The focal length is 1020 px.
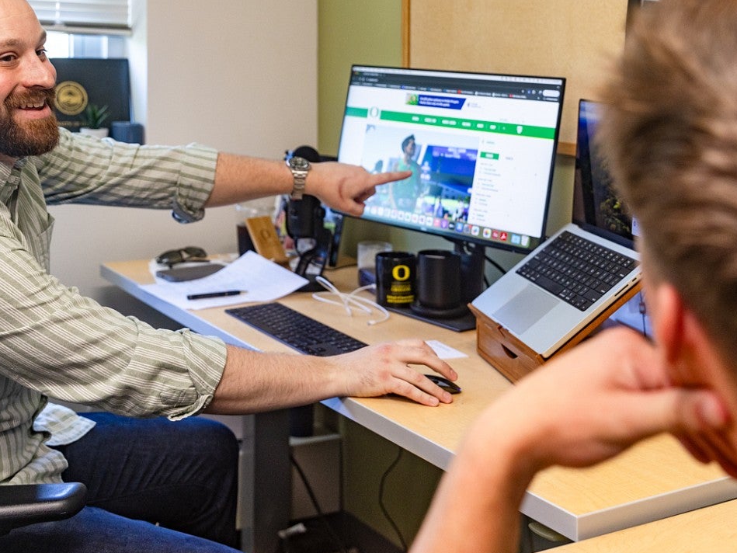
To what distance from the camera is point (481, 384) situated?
168 cm

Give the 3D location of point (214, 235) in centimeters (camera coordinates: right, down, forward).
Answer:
(-45, -12, 294)

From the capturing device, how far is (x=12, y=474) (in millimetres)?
1627

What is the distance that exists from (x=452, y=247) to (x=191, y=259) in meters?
0.70

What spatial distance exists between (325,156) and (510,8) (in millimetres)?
713

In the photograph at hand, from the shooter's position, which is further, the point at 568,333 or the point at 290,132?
the point at 290,132

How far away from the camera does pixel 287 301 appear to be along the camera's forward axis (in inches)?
89.0

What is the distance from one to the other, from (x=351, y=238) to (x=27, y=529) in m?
1.55

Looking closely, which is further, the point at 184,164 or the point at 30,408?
the point at 184,164

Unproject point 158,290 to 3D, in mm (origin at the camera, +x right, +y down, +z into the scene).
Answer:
(-490, 32, 2362)

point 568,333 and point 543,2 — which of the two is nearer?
point 568,333

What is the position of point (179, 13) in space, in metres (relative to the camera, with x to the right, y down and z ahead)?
(-0.52, -0.73, 2.81)

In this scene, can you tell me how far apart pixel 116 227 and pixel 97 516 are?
137 centimetres

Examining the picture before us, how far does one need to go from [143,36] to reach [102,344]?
155 cm

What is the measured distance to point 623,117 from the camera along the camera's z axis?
1.81 feet

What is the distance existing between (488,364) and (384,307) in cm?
43

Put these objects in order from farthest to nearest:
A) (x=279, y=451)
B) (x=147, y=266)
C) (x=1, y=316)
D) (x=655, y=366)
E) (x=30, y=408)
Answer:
(x=147, y=266) → (x=279, y=451) → (x=30, y=408) → (x=1, y=316) → (x=655, y=366)

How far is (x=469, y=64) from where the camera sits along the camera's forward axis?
2386 mm

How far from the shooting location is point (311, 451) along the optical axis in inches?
113

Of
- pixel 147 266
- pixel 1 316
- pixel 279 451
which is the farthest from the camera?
pixel 147 266

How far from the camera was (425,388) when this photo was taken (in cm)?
158

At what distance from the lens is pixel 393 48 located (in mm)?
2668

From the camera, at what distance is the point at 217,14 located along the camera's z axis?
2.86 metres
